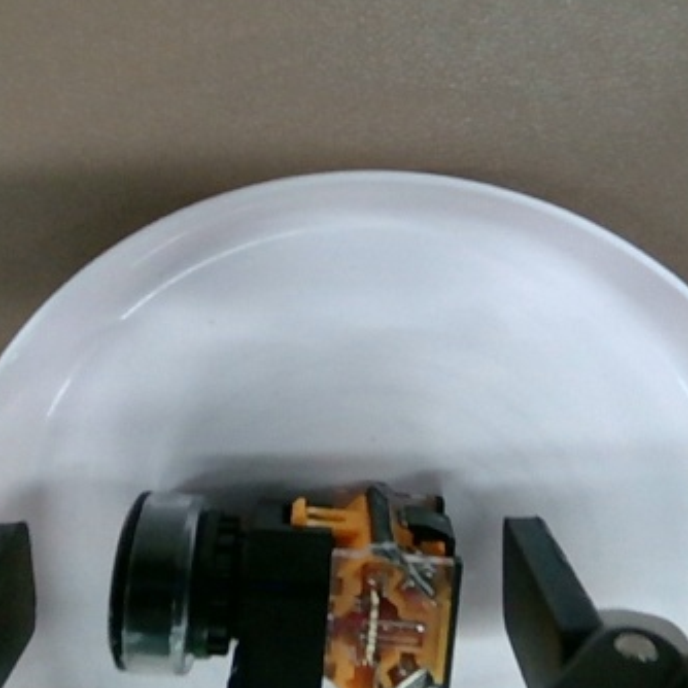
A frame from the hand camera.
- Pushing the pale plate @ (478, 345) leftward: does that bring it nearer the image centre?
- Yes
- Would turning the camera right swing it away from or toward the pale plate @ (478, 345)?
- Toward
